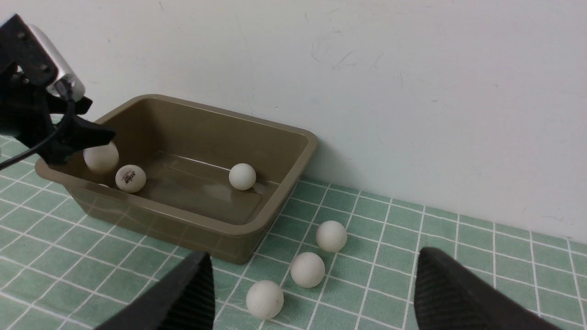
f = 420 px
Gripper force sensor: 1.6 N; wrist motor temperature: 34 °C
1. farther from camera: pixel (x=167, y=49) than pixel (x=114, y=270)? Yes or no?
Yes.
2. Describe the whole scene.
A shallow brown bin sits on a green surface marked with a grid of pale lines, in front of a plain white wall. Several white balls are in the bin and on the surface beside it, and a black robot arm reaches in from the left. Two dark, blurry gripper fingers show at the bottom edge.
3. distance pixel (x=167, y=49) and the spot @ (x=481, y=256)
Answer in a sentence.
The distance is about 51.4 centimetres.
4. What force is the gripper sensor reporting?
The gripper force sensor reads 1.6 N.
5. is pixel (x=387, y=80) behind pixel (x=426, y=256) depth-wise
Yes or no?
Yes.
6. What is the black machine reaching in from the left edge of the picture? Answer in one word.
Robot
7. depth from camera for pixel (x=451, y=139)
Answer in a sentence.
Pixel (x=451, y=139) sits about 53.7 centimetres away.
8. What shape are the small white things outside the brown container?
They are round.
